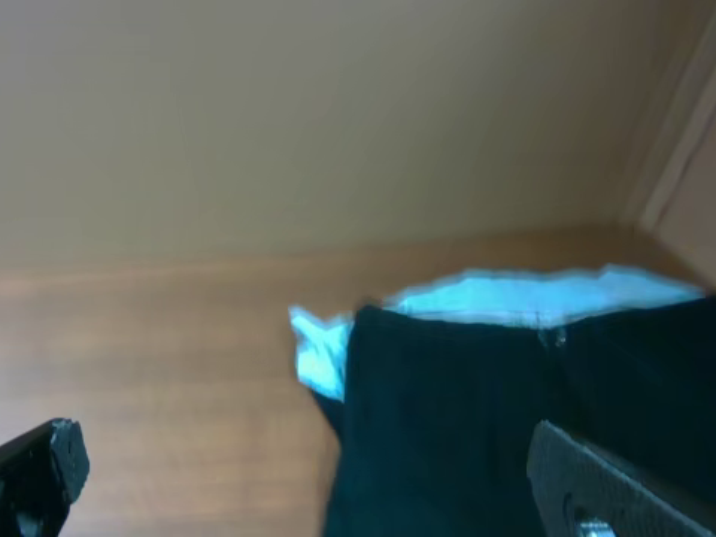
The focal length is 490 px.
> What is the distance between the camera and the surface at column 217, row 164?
24.0 in
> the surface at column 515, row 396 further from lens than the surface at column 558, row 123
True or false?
False
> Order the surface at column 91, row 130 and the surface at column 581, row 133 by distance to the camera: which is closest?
The surface at column 91, row 130
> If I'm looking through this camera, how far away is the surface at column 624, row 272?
26.9 in
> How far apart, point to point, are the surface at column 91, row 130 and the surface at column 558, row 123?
23.3 in
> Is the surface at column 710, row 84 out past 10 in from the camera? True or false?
True
